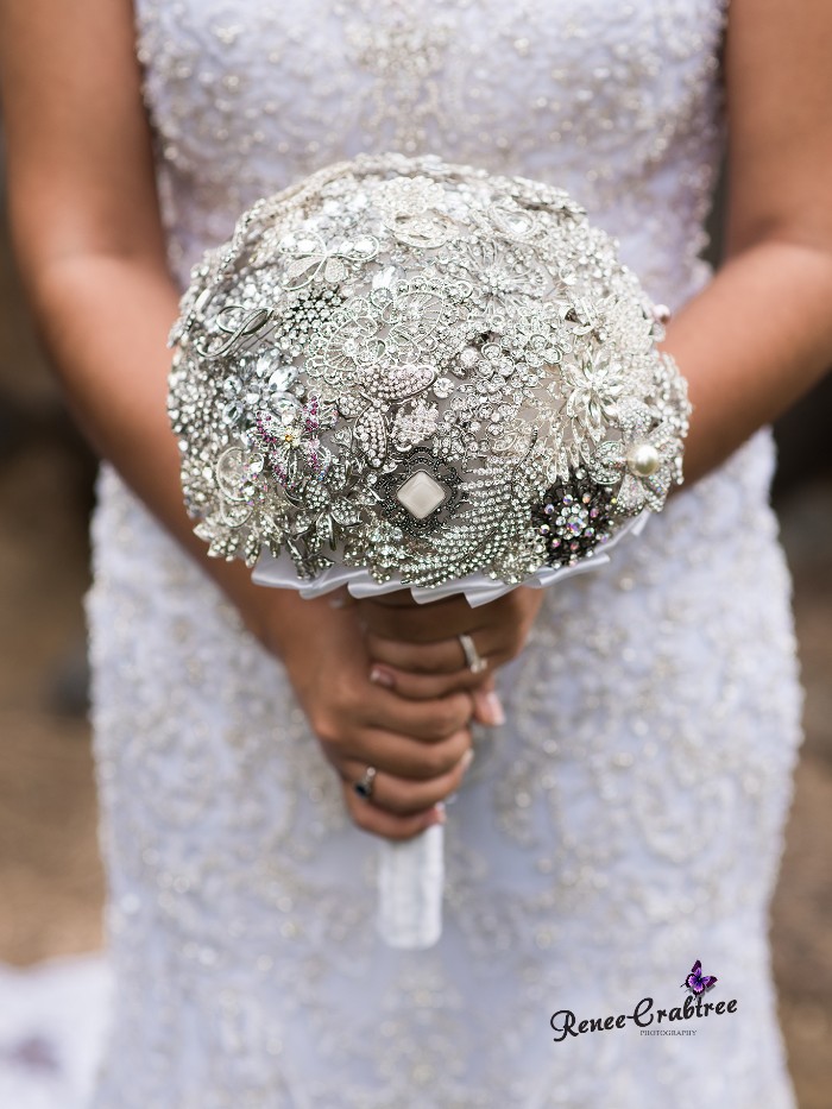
The width across the bridal brooch bouquet works out to 8.6in.
The true width of the bouquet handle at 411,889 is 1.3in.
Of the bridal brooch bouquet and the bouquet handle at 411,889, the camera is farther from the bouquet handle.
